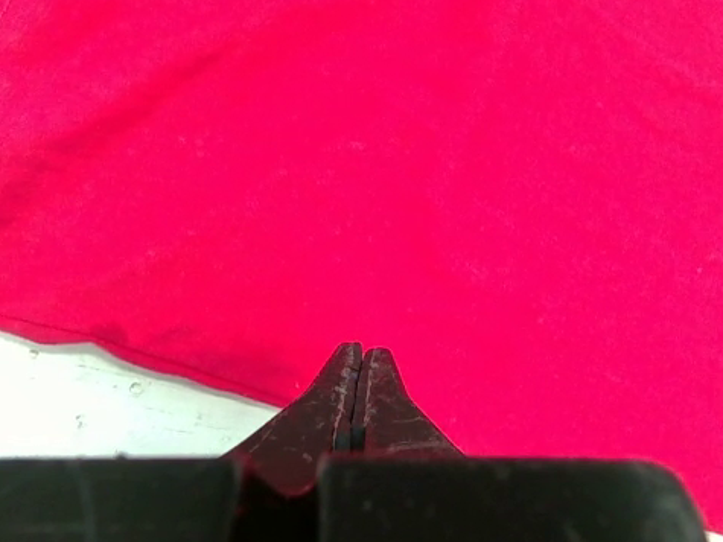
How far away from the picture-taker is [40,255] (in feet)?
0.649

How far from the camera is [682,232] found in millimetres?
221

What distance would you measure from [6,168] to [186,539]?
19.8 centimetres

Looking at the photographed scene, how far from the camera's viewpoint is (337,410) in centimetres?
9.9

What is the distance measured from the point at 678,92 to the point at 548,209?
0.222 ft

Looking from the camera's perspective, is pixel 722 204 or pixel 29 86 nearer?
pixel 29 86

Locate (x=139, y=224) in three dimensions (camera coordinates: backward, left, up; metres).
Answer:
(-0.201, 0.073, 0.015)

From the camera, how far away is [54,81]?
7.79 inches

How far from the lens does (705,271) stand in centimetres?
22.2

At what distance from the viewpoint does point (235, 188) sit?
0.204 m

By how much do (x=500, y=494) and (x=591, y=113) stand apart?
212mm

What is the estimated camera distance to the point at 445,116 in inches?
8.34

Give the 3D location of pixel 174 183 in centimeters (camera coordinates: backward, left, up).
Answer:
(-20.2, 6.2, 2.9)

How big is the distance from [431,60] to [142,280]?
0.124 metres

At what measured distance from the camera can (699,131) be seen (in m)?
0.221

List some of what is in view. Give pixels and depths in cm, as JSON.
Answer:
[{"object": "shirt", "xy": [445, 151], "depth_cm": 21.2}]
